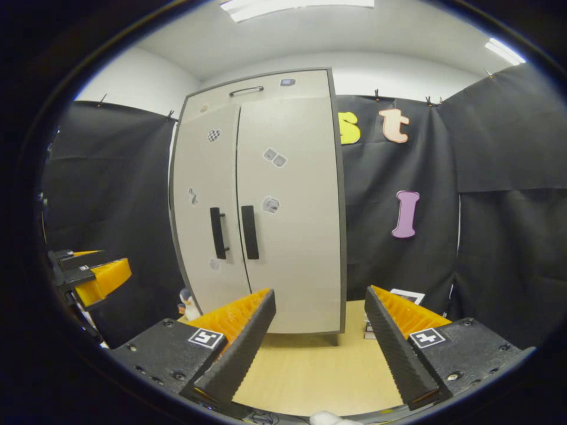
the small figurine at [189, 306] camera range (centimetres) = 60.7
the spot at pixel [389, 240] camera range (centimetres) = 89.5
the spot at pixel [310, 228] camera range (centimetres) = 44.7
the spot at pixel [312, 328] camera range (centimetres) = 47.6
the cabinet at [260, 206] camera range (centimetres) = 46.0
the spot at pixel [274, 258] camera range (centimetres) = 46.5
